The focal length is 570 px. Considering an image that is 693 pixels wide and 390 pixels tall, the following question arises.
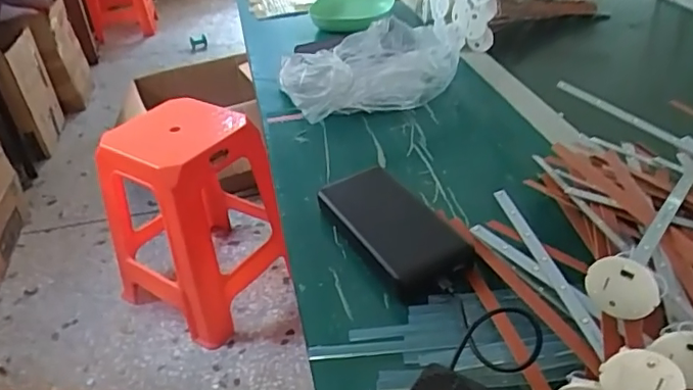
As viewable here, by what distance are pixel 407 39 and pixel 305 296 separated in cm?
44.4

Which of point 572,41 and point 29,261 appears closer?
point 572,41

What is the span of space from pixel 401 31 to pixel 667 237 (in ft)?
1.568

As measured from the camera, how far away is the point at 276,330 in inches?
56.86

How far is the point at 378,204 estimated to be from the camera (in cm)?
53.3

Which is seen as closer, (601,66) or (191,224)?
(601,66)

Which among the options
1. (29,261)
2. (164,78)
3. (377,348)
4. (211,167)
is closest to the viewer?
(377,348)

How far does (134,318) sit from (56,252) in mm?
501

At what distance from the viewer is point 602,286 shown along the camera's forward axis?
13.49 inches

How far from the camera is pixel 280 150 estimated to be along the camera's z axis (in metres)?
0.674

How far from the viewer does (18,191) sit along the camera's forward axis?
6.726 feet

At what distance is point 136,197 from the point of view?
1936 millimetres

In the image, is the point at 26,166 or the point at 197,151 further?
the point at 26,166

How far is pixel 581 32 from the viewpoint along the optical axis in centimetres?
99.6

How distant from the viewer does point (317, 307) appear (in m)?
0.453

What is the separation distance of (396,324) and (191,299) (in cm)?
110.3

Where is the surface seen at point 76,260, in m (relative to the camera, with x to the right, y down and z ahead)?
(-0.854, 0.208, 1.810)

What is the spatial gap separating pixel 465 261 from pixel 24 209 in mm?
1999

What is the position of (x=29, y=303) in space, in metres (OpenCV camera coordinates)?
(-0.906, 0.311, 1.635)

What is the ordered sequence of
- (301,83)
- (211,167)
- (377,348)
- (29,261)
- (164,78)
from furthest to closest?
(164,78)
(29,261)
(211,167)
(301,83)
(377,348)

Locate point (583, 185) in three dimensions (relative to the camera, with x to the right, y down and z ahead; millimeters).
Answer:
(199, -8, 482)

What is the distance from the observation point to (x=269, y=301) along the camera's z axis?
154.0cm

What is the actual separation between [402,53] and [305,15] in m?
0.403
